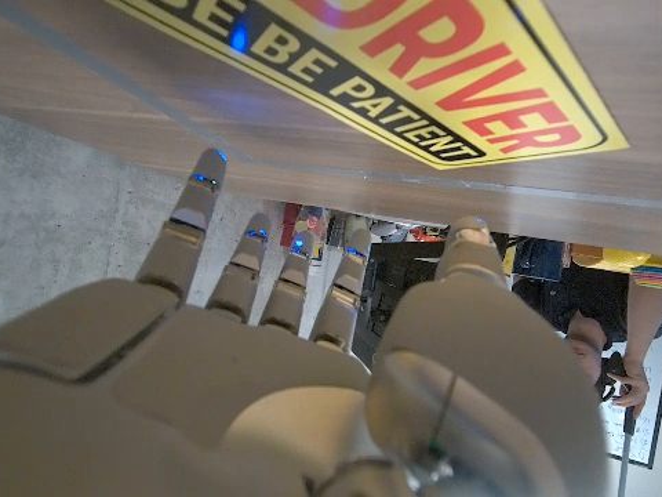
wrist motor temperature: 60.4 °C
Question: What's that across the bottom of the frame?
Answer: A robotic hand.

Question: Tell me how far into the scene pixel column 82, row 181 sits, measured from the camera. [cm] Format: JSON
Answer: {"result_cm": 37.0}

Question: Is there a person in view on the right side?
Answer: Yes, partly in view.

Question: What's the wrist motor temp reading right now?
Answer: The wrist motor temperature reads 60.4 °C.

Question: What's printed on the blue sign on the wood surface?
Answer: The sign is yellow, not blue; it includes "BE PATIENT".

Question: Is the sticker at column 453, row 83 further away from the camera than pixel column 191, row 84? Format: JSON
Answer: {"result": false}

